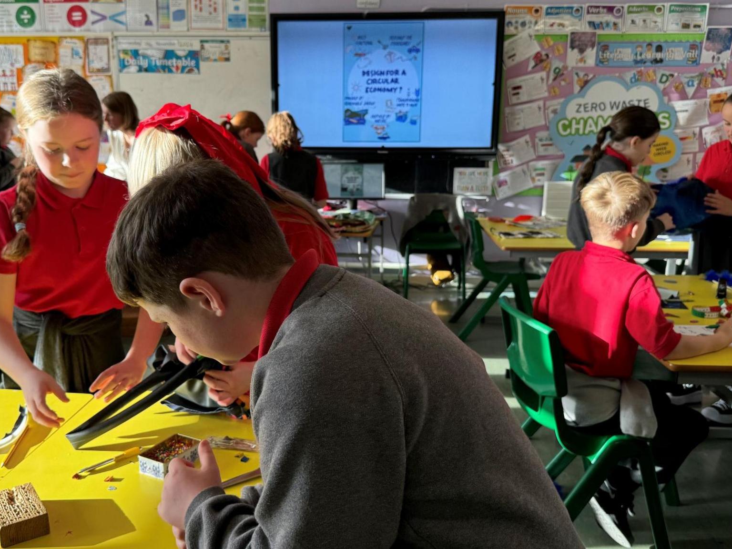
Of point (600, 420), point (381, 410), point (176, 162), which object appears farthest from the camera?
point (600, 420)

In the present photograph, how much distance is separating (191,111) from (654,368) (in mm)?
1661

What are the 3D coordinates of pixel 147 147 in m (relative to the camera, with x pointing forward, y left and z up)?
(1.23, 0.40, 0.23)

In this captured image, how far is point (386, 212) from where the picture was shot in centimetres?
583

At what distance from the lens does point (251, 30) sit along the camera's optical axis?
572 cm

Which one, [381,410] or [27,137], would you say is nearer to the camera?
[381,410]

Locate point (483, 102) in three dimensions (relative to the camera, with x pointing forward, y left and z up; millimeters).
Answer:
(5758, -968, 1420)

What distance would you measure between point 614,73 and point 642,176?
87 centimetres

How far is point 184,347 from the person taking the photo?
130 centimetres

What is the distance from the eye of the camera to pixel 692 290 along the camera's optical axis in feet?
9.20

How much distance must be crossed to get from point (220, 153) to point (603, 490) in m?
1.80

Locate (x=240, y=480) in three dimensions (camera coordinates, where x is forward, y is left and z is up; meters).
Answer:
(1.17, 0.21, -0.35)

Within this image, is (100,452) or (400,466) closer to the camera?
(400,466)

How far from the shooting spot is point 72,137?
146 centimetres

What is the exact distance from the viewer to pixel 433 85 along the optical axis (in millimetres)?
5765

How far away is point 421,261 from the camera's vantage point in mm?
6152

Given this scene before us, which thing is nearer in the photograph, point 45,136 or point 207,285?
point 207,285

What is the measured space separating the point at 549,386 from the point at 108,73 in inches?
201

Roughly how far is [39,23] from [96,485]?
5.71 m

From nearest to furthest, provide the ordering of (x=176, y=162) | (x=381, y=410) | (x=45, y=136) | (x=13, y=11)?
(x=381, y=410) → (x=176, y=162) → (x=45, y=136) → (x=13, y=11)

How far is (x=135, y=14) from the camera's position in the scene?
5.70 metres

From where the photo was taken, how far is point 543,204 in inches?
231

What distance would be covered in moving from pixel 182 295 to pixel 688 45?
19.4 feet
